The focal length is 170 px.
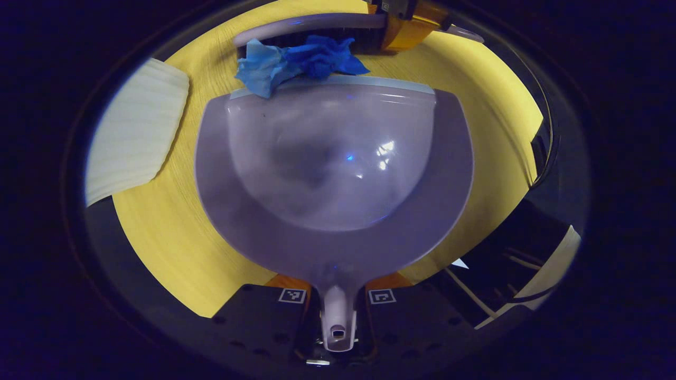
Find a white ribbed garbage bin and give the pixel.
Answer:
[134,140]

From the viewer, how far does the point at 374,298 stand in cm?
7.7

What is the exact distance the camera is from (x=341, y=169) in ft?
0.513

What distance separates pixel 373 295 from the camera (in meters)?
0.079

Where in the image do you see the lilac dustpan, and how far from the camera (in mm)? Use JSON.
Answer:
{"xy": [338, 173], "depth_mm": 157}

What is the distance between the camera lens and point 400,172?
15.8 cm

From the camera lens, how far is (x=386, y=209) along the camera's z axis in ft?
0.526

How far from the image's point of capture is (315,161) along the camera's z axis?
0.505ft

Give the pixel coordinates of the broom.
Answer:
(311,24)
